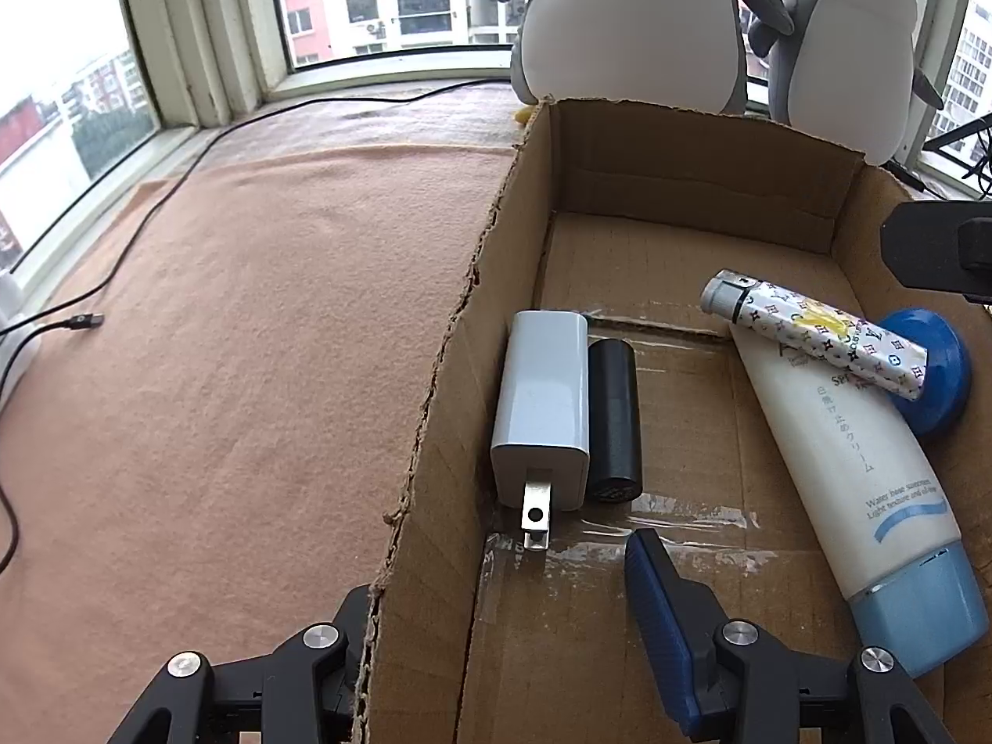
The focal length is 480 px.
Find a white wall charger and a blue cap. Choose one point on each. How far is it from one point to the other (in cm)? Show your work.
White wall charger: pixel (542, 408), depth ≈ 11.6 cm
Blue cap: pixel (937, 383), depth ≈ 11.8 cm
Gap across the image ≈ 13.4 cm
Depth gap = 11.8 - 11.6 = 0.2 cm
Straight-line distance = sqrt(gap across the image^2 + depth gap^2) = sqrt(13.4^2 + 0.2^2) = 13.4 cm
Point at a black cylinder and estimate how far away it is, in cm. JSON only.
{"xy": [616, 479], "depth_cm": 12.6}
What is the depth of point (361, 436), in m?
0.158
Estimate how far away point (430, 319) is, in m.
0.188
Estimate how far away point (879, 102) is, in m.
0.237
